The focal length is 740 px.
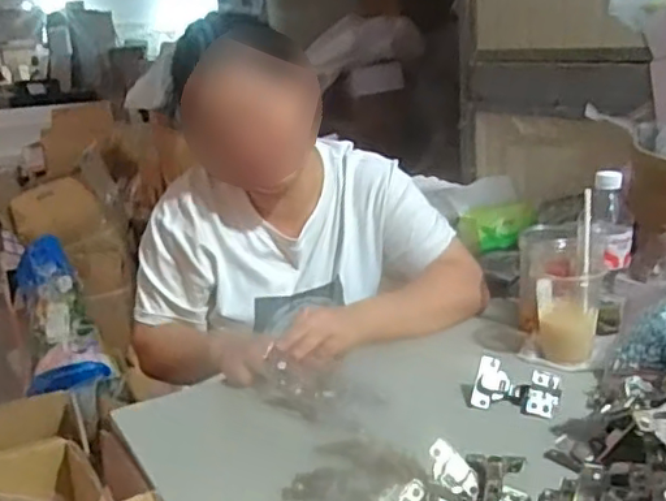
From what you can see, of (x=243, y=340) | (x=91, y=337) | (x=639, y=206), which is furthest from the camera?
(x=91, y=337)

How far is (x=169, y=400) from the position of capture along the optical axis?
0.904m

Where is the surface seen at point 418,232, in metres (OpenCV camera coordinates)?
(0.126, -0.027, 1.092)

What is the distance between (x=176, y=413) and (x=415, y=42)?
6.783ft

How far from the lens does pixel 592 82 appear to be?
1.388 meters

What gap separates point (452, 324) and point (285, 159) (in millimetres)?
334

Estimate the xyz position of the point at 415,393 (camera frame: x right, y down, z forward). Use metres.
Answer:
(0.095, 0.165, 0.847)

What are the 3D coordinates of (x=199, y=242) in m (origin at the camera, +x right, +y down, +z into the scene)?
(-0.190, -0.011, 1.079)

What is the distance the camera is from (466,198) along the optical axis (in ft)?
4.466

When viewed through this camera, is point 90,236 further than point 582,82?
Yes

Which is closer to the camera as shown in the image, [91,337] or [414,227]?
[414,227]

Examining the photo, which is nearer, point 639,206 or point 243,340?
point 243,340

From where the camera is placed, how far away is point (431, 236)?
108.0 cm

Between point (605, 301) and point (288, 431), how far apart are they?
44.9cm

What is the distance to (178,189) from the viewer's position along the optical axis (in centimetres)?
109.8

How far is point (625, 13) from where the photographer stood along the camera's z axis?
39.69 inches

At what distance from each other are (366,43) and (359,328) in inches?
73.83

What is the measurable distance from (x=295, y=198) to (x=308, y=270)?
11.2 centimetres

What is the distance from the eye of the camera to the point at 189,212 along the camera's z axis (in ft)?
3.528

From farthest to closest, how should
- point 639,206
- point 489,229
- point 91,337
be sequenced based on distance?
point 91,337, point 489,229, point 639,206

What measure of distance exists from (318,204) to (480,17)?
2.456 ft

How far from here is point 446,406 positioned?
81.2cm

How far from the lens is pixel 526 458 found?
711mm
